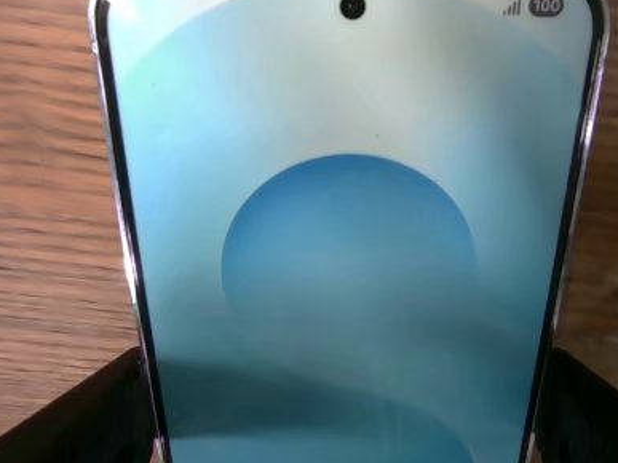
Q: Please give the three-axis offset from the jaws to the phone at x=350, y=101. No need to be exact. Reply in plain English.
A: 0 centimetres to the right, 5 centimetres up and 0 centimetres back in the gripper frame.
